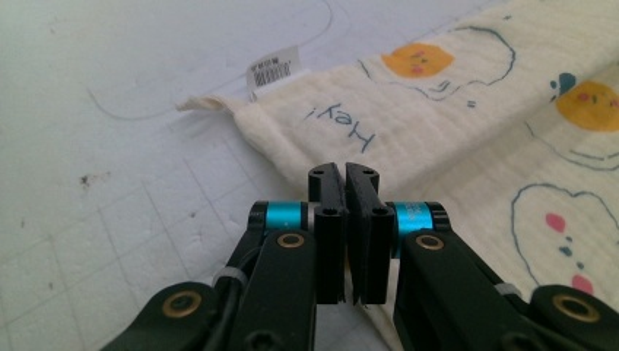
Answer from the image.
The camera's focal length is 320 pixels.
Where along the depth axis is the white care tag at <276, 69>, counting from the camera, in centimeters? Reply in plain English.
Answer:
The white care tag at <276, 69> appears at a camera distance of 16.6cm.
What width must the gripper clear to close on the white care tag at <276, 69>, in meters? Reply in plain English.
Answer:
For the white care tag at <276, 69>, the width is 0.018m.
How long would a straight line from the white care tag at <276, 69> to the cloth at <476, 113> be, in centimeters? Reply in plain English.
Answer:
Between the white care tag at <276, 69> and the cloth at <476, 113>, the distance is 9.8cm.
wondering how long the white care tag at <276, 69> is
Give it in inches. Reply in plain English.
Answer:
Along its longest axis, the white care tag at <276, 69> measures 1.3in.
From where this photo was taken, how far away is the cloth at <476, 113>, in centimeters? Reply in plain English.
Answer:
Measured from the camera, the cloth at <476, 113> is 13.1cm away.
